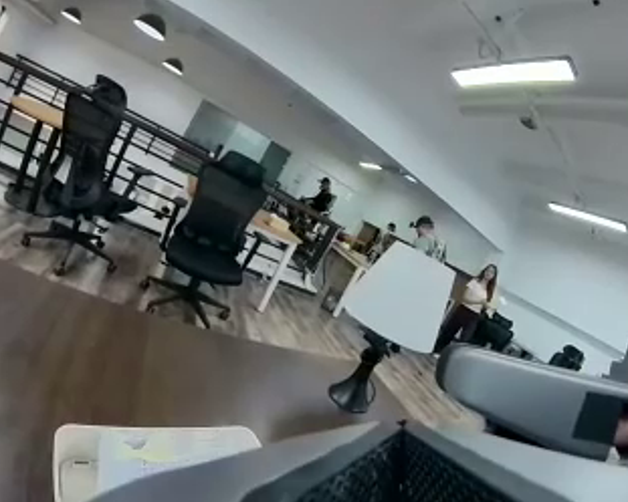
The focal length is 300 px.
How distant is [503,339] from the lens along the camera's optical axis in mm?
3666

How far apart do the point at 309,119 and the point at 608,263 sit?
6.493 metres

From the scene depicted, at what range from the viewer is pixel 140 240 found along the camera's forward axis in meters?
2.874

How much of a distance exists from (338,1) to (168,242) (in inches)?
126.42

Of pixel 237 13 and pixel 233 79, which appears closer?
pixel 237 13

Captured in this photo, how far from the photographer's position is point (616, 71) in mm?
1730

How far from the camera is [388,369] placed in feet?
8.757

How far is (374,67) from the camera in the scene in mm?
3515

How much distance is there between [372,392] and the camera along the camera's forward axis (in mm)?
648

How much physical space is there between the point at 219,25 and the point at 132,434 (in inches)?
141.45

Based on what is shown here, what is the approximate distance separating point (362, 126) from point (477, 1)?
1.890 metres

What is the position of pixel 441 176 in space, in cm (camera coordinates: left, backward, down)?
(-187.3, -429.7, -117.4)

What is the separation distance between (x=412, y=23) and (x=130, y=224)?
3731 millimetres

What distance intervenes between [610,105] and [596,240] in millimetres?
3001

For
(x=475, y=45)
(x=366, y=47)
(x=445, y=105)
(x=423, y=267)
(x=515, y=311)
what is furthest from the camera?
(x=515, y=311)

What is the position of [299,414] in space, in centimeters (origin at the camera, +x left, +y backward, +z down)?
(3.7, -52.3, 29.7)

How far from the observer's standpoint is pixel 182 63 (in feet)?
20.632

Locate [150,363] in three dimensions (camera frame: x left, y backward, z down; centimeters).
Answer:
(27.7, -48.2, 17.8)

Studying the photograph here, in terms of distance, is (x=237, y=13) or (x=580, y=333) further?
(x=580, y=333)

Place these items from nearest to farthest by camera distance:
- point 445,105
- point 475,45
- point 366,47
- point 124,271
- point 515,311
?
point 124,271 < point 475,45 < point 366,47 < point 445,105 < point 515,311

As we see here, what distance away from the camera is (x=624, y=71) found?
5.427 feet

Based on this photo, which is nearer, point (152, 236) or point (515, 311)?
point (152, 236)

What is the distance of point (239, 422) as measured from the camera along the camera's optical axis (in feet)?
1.458
